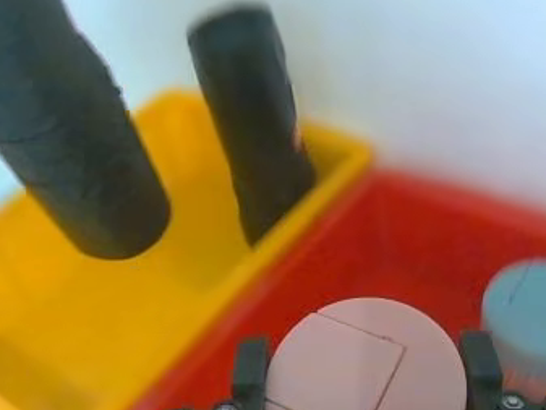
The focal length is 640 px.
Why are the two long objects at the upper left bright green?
The two long objects at the upper left are not bright green; they are dark grey.
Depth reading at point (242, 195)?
36.6 centimeters
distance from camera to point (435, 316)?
35.6 centimeters
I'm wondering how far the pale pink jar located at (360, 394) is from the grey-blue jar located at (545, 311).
14.1 centimeters
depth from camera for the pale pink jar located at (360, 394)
13.9 centimeters
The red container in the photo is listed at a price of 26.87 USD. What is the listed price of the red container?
The listed price of the red container is 26.87 USD.
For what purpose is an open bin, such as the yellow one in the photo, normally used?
An open bin is normally used for holding and sorting items.
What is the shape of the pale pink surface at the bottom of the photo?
The pale pink surface is round.
